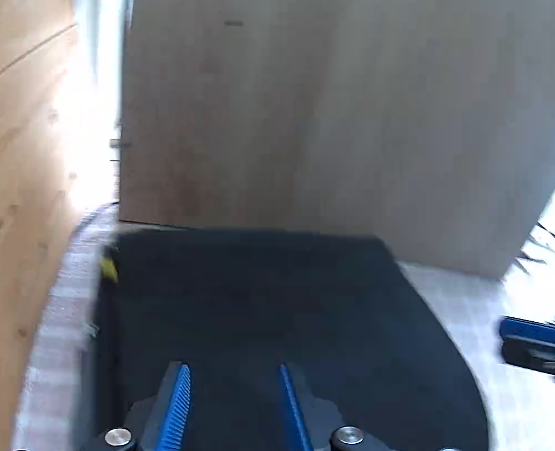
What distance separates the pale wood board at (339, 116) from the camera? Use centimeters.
I'd say 28cm.
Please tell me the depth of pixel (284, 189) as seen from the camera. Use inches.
Approximately 13in.
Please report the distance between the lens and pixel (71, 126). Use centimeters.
Approximately 28cm.
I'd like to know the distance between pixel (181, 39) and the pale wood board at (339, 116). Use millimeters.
Roughly 144mm.
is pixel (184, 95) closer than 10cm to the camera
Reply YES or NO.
NO
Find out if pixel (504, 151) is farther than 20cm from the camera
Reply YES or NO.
YES
